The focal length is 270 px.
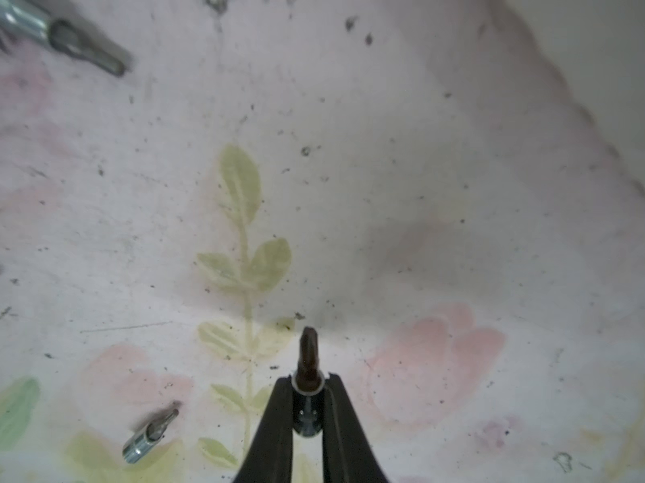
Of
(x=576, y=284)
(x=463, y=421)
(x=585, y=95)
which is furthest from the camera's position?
(x=463, y=421)

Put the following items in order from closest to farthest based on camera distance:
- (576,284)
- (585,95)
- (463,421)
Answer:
(585,95)
(576,284)
(463,421)

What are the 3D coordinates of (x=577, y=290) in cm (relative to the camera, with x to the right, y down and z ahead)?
(10.0, 1.8, 11.3)

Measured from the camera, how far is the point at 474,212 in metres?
0.10

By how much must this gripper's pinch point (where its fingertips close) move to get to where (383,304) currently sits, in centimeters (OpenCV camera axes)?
(3.0, -2.5, 1.5)

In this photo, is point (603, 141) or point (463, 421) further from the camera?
point (463, 421)

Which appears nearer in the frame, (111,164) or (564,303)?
(111,164)

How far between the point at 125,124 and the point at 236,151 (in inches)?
1.39

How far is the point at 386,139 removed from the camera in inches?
3.44

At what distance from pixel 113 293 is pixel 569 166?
170 millimetres

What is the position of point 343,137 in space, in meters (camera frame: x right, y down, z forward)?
(0.006, -0.031, 0.086)

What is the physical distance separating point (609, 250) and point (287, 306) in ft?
0.40

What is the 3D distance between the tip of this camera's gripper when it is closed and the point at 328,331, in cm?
2.5

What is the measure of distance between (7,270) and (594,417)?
0.27 metres

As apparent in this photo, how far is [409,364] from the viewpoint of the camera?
0.408 ft

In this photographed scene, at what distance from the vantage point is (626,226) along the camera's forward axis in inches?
4.08

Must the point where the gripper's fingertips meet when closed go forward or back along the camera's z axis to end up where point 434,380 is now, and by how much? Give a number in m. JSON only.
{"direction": "forward", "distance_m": 0.033}

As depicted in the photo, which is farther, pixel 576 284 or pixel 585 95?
pixel 576 284

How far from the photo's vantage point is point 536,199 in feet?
0.32

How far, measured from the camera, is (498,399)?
0.14 meters

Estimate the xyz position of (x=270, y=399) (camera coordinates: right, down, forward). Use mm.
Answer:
(-16, 44, 81)

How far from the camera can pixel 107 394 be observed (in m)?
0.12

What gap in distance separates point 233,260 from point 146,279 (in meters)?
0.04

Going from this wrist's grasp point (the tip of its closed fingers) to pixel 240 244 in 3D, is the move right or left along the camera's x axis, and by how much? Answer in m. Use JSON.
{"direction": "left", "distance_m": 0.025}

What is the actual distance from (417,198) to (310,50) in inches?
2.17

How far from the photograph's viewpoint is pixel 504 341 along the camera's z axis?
0.399 feet

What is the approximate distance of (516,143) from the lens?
0.09 m
